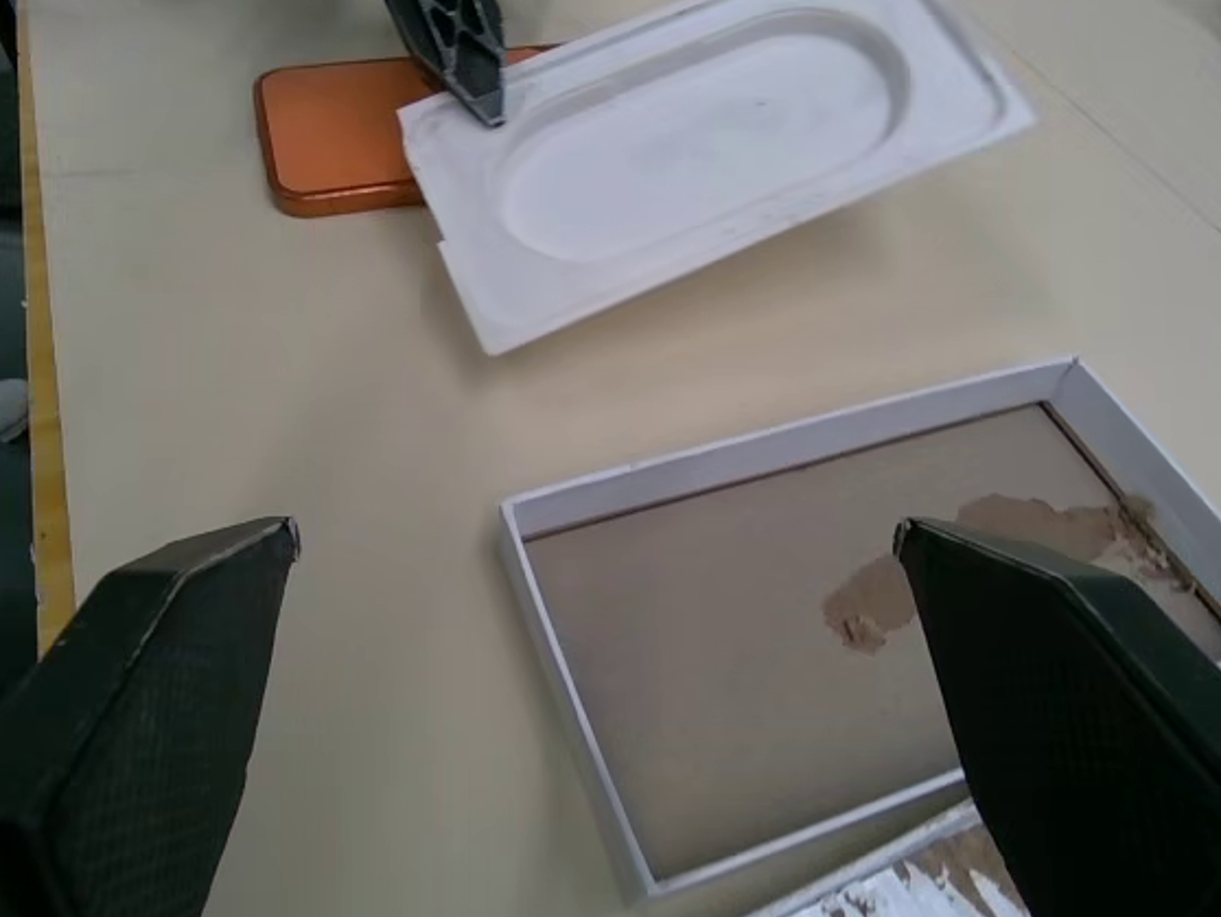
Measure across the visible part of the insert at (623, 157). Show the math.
Physical span ~ 16.7 cm
Endpoints: (441, 236), (952, 17)
Span in pixels = sqrt((952 - 441)**2 + (236 - 17)**2) = 556 px
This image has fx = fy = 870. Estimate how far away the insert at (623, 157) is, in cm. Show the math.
Distance = focal length * physical span / span in pixels = 870 * 16.7 / 556 = 26.1 cm
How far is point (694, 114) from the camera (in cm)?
26.9
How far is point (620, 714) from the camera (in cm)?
19.4
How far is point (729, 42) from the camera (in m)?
0.270
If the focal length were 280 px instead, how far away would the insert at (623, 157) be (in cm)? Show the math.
Distance = focal length * physical span / span in pixels = 280 * 16.7 / 556 = 8.4 cm
